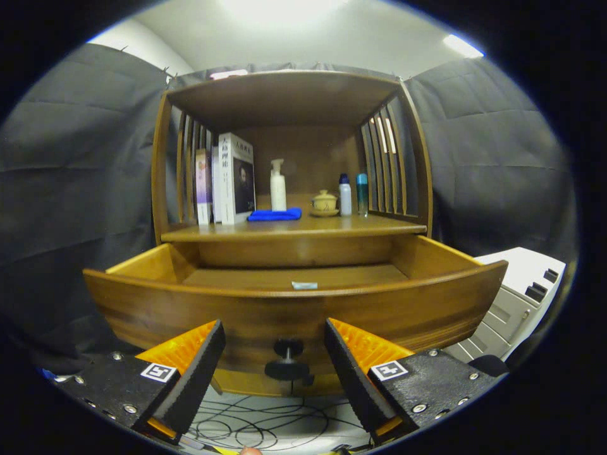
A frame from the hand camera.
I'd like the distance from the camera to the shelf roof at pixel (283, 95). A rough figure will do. 419 millimetres
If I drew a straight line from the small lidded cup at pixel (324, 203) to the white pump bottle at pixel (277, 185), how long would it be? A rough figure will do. 146 millimetres
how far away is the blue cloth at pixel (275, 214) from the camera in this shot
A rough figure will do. 549 millimetres
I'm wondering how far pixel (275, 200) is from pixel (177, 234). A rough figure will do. 305 millimetres
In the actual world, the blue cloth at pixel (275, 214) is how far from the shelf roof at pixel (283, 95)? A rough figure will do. 370 millimetres
